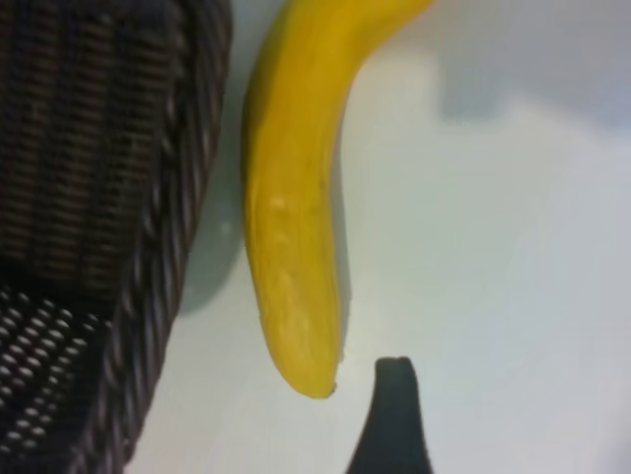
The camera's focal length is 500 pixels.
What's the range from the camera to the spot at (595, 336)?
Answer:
about 24.3 cm
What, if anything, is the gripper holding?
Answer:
Nothing
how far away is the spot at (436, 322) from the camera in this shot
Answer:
about 25.4 cm
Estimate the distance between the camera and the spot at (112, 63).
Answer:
about 25.7 cm
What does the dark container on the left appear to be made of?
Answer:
It appears to be made of a woven material, such as wicker or plastic strands.
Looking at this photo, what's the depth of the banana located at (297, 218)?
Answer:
about 22.6 cm
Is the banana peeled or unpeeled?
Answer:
Unpeeled
